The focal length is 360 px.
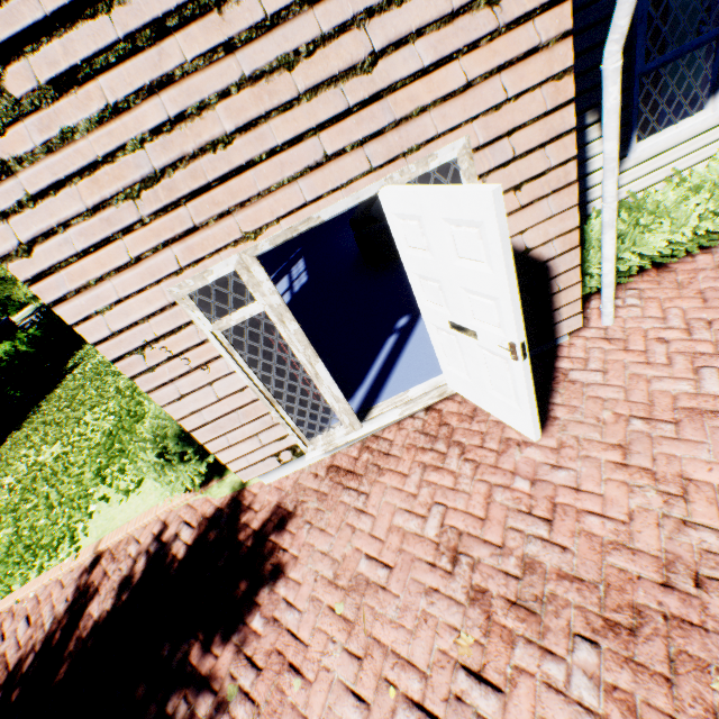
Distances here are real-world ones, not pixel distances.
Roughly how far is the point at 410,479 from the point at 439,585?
3.22 ft

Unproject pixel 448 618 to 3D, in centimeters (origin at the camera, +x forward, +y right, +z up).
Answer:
(267, 66, -192)

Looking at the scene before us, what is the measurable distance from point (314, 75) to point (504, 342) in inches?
83.9

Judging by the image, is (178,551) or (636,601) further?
(178,551)

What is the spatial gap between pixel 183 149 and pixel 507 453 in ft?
11.6

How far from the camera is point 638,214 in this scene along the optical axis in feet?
13.1

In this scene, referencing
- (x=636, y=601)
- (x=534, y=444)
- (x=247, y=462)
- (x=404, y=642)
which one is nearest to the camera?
(x=636, y=601)

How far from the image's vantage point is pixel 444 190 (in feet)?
6.93

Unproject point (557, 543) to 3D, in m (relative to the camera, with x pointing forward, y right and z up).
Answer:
(2.71, 1.49, -1.38)

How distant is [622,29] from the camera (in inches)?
94.1

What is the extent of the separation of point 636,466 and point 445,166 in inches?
114

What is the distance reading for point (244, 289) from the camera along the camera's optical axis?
3258 mm

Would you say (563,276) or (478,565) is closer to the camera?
(478,565)

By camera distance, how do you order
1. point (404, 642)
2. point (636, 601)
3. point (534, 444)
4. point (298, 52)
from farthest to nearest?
1. point (534, 444)
2. point (404, 642)
3. point (636, 601)
4. point (298, 52)

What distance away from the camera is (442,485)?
3.43m

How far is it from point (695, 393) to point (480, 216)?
268 cm

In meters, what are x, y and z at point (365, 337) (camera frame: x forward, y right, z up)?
(5.34, 0.09, 0.33)

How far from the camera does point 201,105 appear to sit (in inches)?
86.9

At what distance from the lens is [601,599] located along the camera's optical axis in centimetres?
238

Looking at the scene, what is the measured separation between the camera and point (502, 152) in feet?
8.89

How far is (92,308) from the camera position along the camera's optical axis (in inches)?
108

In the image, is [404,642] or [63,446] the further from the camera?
[63,446]

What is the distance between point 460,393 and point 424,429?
22.4 inches
